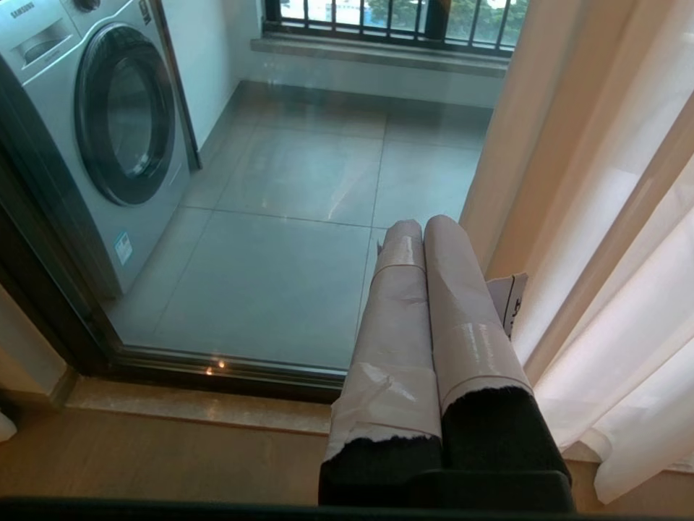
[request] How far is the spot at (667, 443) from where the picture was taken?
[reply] Roughly 865 mm
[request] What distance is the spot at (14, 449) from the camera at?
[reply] Roughly 1175 mm
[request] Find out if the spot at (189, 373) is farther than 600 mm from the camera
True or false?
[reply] True
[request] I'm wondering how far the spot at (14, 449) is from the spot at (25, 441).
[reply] Roughly 26 mm
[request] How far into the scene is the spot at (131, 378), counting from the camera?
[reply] Roughly 1280 mm
